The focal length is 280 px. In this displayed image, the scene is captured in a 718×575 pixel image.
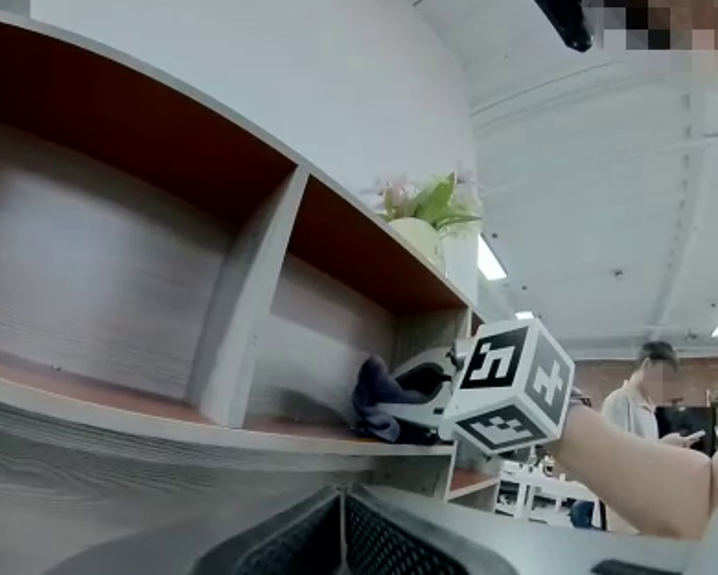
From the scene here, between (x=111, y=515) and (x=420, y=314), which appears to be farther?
(x=420, y=314)

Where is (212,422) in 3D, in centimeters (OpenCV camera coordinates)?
(-9.3, 8.2, 14.7)

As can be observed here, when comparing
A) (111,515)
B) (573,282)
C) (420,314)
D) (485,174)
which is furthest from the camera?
(573,282)

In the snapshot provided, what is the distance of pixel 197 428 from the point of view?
0.129 m

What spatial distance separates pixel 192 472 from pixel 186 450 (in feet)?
0.092

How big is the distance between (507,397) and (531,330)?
0.054 metres

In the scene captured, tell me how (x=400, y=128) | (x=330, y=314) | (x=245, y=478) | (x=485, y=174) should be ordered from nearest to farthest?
(x=245, y=478)
(x=330, y=314)
(x=400, y=128)
(x=485, y=174)

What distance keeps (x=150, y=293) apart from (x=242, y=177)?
0.141 m

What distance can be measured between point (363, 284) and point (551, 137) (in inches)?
78.13

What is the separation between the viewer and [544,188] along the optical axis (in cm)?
194.3

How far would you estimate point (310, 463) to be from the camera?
0.984ft

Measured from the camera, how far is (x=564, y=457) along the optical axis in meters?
0.190

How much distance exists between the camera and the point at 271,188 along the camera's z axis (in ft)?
0.825

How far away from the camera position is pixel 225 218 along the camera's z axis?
30.1cm

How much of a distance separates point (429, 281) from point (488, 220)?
240.0cm

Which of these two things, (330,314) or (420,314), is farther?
(420,314)

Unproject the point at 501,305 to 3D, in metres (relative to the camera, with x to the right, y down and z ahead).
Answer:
(1.931, 0.181, 3.580)

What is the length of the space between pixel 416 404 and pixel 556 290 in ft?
11.609

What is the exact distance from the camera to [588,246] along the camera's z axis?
224.5 centimetres

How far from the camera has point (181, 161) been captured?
0.224m

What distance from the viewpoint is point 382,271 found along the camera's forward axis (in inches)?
14.41

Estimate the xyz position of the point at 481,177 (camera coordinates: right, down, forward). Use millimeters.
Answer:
(927, -863, 2064)

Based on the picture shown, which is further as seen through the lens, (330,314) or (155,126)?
(330,314)
